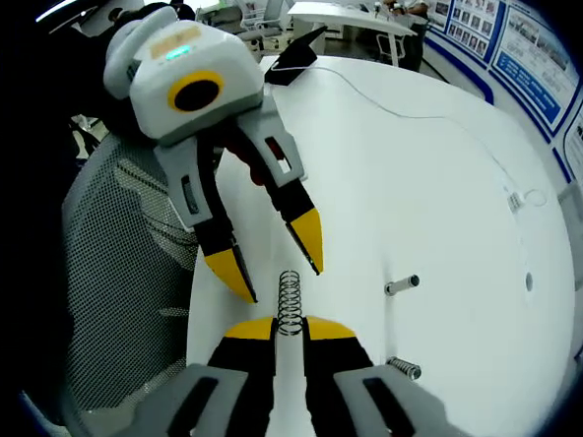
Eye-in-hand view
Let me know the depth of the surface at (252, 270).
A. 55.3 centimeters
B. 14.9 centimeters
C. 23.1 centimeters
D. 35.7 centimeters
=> C
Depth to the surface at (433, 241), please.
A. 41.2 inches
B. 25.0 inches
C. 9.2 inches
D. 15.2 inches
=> C
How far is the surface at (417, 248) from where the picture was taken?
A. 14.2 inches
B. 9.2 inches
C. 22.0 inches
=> B
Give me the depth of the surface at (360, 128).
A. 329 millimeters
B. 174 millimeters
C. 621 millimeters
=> A
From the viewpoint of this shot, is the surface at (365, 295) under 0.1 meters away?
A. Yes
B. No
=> B
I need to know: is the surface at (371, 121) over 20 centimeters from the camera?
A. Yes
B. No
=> A
